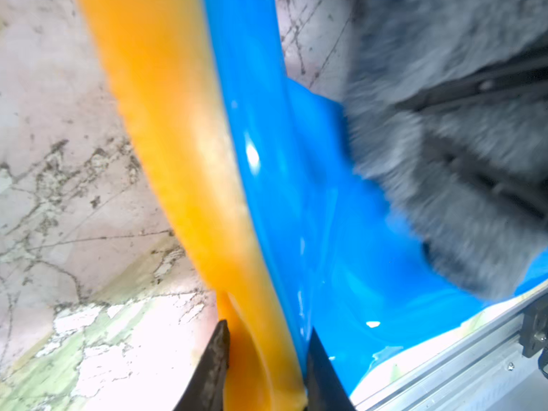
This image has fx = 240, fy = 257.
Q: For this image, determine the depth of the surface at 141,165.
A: around 0.102m
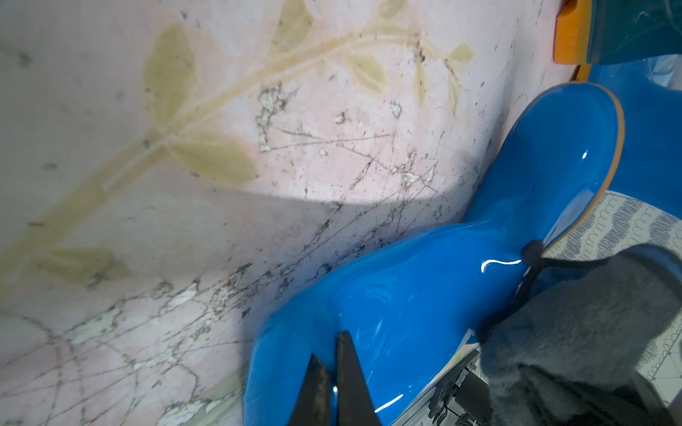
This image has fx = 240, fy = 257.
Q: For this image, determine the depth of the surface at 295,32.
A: around 0.087m
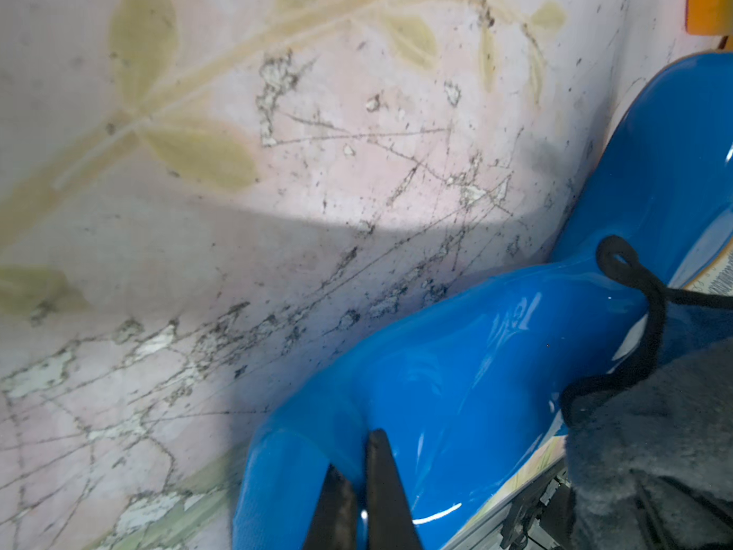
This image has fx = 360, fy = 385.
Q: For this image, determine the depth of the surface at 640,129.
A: around 0.197m
